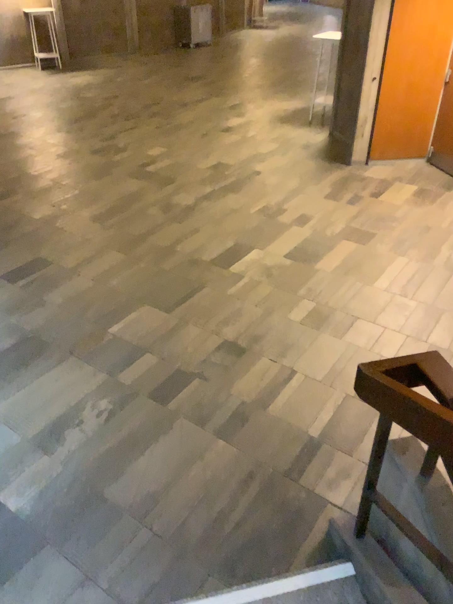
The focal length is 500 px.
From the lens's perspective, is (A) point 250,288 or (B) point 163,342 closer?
(B) point 163,342

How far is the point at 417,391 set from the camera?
159 cm

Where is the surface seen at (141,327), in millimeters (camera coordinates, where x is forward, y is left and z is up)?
(3498, 587, -227)

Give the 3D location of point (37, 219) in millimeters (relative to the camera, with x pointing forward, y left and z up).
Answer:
(4918, 1846, 748)

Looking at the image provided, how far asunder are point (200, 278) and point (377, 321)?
140cm

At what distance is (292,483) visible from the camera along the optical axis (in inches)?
97.2

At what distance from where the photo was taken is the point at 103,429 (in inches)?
108

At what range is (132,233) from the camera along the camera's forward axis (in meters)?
4.67

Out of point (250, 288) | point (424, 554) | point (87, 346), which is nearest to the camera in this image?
point (424, 554)

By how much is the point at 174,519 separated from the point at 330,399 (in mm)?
1134

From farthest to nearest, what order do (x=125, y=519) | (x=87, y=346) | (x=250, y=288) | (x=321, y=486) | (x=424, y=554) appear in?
(x=250, y=288) → (x=87, y=346) → (x=321, y=486) → (x=125, y=519) → (x=424, y=554)

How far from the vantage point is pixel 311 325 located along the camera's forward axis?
3.52 m

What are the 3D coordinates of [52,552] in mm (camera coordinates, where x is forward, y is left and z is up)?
(2174, 754, -1115)

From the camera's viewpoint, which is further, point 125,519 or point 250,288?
point 250,288

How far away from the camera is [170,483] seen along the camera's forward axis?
8.09 feet

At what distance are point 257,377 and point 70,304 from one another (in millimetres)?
1556

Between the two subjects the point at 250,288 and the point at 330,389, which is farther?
the point at 250,288

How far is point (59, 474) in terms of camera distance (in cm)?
251

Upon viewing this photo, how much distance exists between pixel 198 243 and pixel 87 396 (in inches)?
77.4

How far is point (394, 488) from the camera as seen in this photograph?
1.99 metres

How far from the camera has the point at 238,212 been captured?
497cm

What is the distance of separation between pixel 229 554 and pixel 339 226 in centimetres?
334

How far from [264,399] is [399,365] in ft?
4.28
